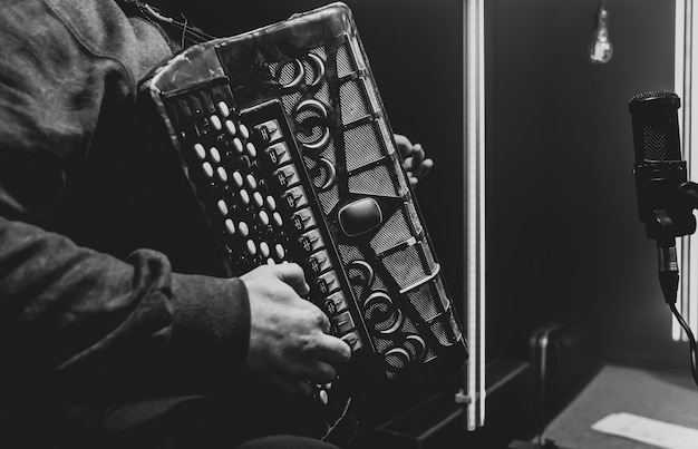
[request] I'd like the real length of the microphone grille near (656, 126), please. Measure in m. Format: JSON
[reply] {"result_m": 0.070}
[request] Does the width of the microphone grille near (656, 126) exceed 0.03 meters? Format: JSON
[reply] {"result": true}
